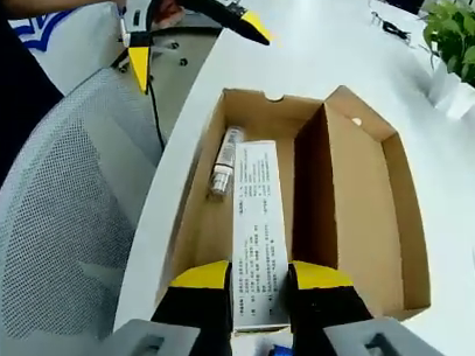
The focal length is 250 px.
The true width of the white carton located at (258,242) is 2.7 centimeters.
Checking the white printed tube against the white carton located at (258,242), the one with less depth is the white carton.
